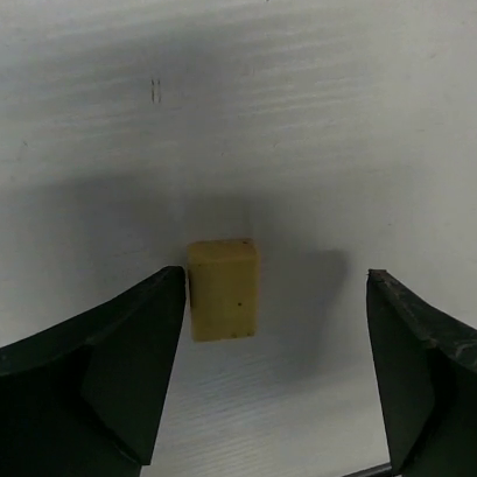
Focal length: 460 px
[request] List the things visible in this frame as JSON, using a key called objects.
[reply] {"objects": ["small yellowish-tan rectangular block", "two dark gripper fingers", "light grey surface"]}
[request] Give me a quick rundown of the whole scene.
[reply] A small tan rectangular block sits on a light grey surface, between two dark gripper fingers coming in from the lower corners. The block is nearer the left finger, and the rest of the surface is mostly bare apart from faint marks and shadows.
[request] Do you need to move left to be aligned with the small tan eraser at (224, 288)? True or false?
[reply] true
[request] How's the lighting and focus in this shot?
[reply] It's dim and a bit soft, with blurry shadows on the surface.
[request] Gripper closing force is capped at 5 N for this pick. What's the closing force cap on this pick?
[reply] 5 N
